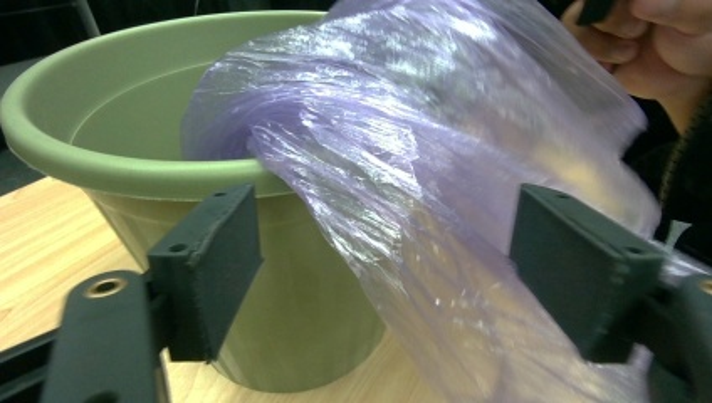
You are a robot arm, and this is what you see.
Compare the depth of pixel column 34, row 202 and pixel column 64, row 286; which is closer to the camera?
Pixel column 64, row 286.
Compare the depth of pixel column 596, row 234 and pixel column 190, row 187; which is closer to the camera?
Pixel column 596, row 234.
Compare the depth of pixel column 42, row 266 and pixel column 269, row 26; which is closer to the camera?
Pixel column 269, row 26.
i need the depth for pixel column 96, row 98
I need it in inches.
8.2 inches.
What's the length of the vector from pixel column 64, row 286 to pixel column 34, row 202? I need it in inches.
6.3 inches.
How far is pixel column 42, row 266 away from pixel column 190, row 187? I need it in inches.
13.3 inches.
